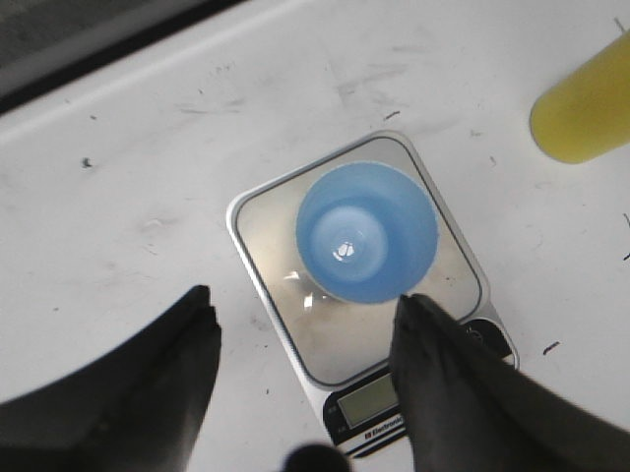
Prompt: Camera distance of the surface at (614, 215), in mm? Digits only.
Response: 383

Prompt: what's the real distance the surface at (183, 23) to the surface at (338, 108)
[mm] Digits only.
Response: 139

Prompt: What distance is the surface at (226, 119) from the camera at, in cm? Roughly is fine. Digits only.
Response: 38

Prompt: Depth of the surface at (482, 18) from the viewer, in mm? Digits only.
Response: 402

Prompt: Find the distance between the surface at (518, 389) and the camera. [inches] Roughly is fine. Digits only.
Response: 3

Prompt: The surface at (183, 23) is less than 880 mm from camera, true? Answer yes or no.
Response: Yes.

